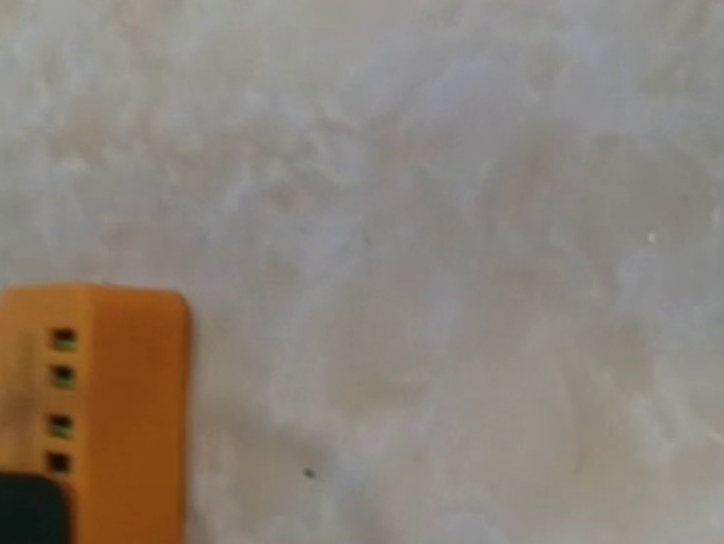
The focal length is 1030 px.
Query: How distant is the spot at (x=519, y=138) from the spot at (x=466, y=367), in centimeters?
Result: 5.0 centimeters.
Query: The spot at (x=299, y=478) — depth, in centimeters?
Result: 24.3 centimeters.
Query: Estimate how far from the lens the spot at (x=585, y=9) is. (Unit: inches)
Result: 8.1 inches.
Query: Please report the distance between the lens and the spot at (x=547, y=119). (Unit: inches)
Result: 8.2 inches.
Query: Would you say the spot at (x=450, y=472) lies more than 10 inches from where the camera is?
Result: No.
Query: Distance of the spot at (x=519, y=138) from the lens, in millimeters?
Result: 214 millimeters.
